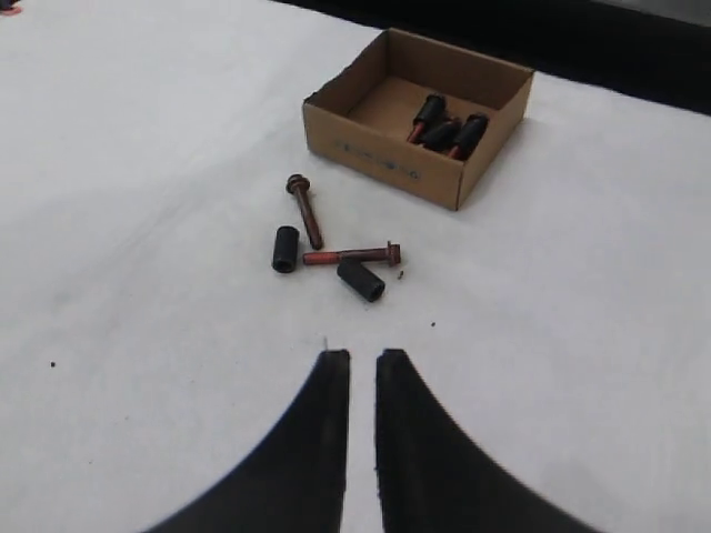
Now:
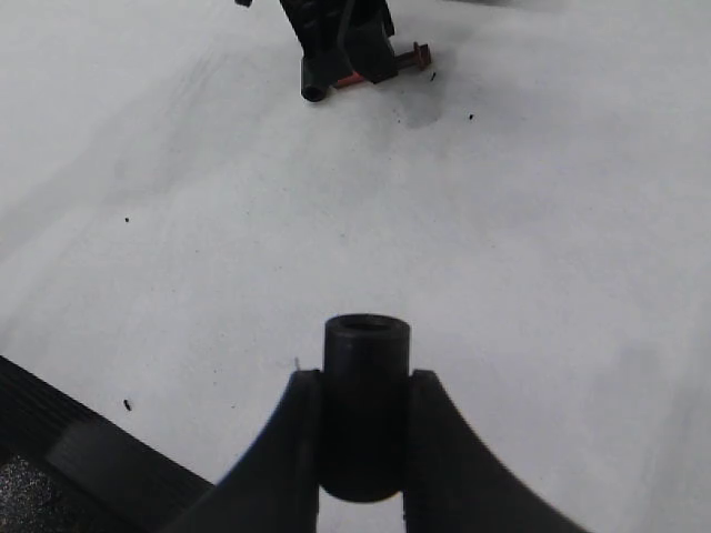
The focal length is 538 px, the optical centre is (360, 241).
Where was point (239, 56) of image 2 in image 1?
[212, 209]
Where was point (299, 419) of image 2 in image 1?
on the gripper
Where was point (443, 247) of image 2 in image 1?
hidden
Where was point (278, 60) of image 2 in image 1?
[251, 223]
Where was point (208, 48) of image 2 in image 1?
[180, 194]
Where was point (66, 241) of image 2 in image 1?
out of view
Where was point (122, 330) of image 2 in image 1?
out of view
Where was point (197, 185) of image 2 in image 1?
[141, 339]
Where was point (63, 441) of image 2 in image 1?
out of view
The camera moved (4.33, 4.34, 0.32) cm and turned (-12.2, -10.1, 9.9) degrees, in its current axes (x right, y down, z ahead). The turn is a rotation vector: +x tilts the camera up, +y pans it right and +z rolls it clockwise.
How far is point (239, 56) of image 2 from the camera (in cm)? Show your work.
In image 1: (212, 209)
Lens distortion: small
Without the rotation = (212, 209) rotated by (12.2, 10.1, -9.9) degrees = (294, 112)
Disparity in y = 112 - 56 = 56 px
Pixels from centre = 112 - 241 = -129 px
Depth = (focal length * move down - pixels from centre * move ahead) / disparity = (538 * 4.34 - (-129) * 0.32) / 56 = (2334.92 - (-41.28)) / 56 = 2376.2 / 56 = 42.4 cm
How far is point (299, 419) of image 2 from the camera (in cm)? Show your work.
In image 1: it moves with the camera, so can't triangulate
Depth ≈ 8.7 cm
